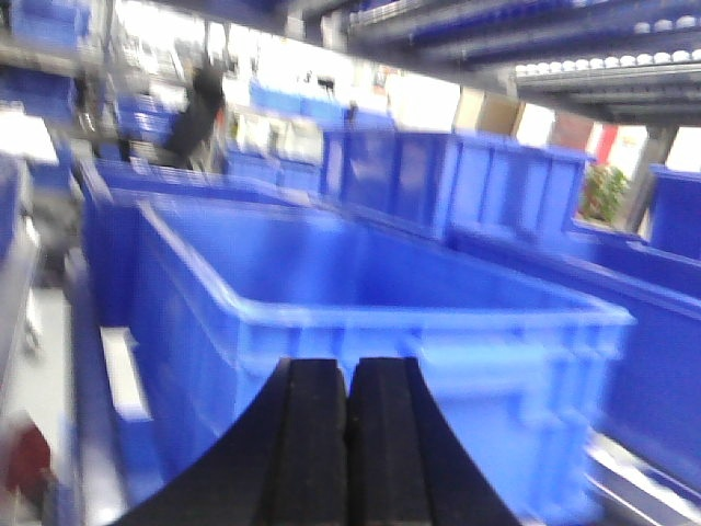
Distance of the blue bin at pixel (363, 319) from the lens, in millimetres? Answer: 297 millimetres or so.
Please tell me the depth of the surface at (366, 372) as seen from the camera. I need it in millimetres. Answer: The camera is 112 millimetres from the surface at (366, 372).
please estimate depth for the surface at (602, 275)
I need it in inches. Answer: Around 23.5 inches.
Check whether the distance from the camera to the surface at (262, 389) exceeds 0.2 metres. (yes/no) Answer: No.
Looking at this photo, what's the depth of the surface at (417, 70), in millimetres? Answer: Estimated at 1158 millimetres.
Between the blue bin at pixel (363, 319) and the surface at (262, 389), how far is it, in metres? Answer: Straight line: 0.190 metres.
